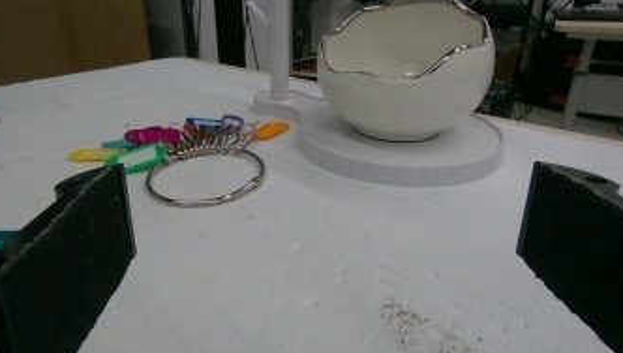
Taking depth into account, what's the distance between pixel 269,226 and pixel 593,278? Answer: About 18.0 centimeters
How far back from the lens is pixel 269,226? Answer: About 23.9 centimeters
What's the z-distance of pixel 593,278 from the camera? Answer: About 7.6 centimeters
